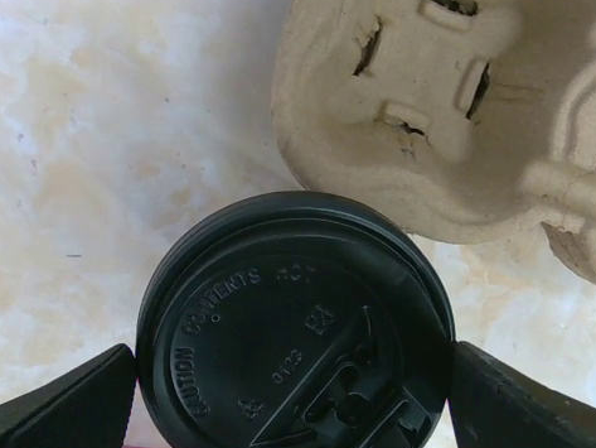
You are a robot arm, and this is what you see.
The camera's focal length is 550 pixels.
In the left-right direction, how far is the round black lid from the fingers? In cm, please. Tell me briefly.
About 0.2 cm right, I think.

